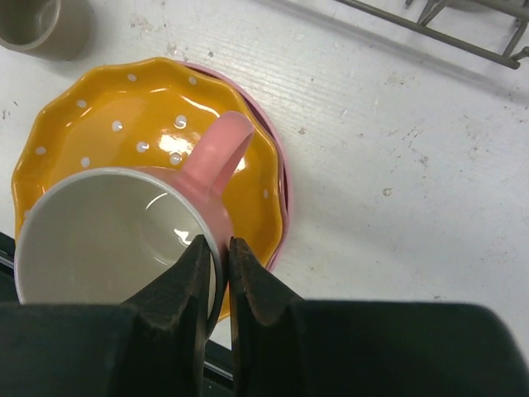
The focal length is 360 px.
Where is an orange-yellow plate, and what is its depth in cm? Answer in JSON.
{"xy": [129, 119], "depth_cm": 25.8}
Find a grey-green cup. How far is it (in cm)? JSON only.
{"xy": [27, 29], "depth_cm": 29.2}
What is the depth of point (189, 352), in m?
0.067
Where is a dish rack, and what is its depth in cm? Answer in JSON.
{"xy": [502, 58], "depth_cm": 21.6}
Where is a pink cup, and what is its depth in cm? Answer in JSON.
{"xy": [115, 222], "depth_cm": 17.0}
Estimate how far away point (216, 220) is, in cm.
13.9
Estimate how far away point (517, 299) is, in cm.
26.0
